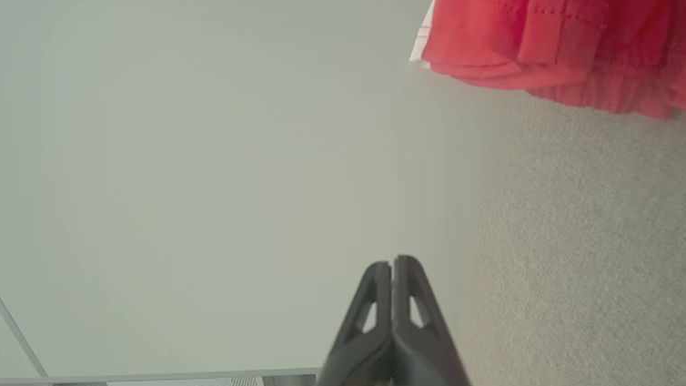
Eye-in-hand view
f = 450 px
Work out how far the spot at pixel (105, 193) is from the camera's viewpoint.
0.804m

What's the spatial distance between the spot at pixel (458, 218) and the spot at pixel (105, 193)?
0.621m

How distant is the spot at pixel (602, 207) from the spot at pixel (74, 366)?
1.092m

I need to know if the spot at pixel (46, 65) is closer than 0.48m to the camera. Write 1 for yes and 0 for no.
0

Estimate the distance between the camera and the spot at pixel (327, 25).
0.702m

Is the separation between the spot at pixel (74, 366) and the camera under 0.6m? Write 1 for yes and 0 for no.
0

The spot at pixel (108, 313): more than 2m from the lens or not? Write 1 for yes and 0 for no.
0

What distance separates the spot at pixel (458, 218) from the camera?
0.838m

